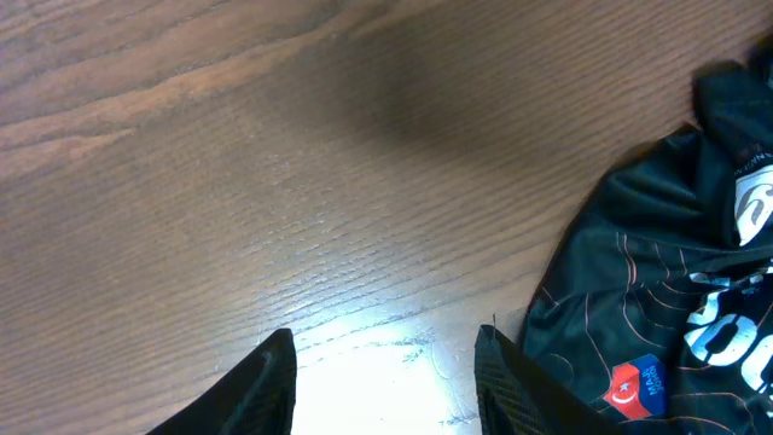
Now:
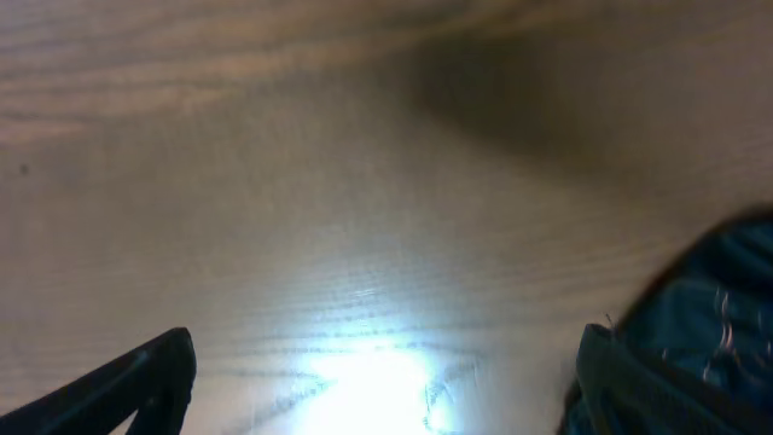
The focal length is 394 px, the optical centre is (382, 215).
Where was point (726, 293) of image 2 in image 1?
[624, 233]
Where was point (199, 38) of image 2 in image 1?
[75, 84]
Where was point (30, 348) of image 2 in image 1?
out of view
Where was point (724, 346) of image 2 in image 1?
[632, 280]
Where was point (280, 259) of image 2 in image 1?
[206, 292]
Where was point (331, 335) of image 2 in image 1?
hidden
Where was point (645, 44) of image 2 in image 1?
[509, 17]
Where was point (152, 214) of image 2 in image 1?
[61, 275]
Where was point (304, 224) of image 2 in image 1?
[223, 251]
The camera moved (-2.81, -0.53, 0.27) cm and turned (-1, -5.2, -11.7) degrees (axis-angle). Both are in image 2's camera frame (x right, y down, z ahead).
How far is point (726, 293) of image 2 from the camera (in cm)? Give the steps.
Same point in image 1: (624, 233)
Lens distortion: small
With the camera's turn undone = (624, 233) rotated by (1, 5.2, 11.7) degrees = (667, 282)
Disparity in x = 667 − 726 = -59 px
Pixels from centre = 667 − 382 = 285 px
Depth = (focal length × move right − pixels from centre × move ahead) / disparity = (394 × (-2.81) − 285 × 0.27) / (-59) = (-1107.14 − 76.95) / (-59) = -1184.09 / (-59) = 20.1 cm
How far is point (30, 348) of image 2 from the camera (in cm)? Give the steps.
Same point in image 1: out of view, so can't triangulate
Estimated depth ≈ 26.3 cm
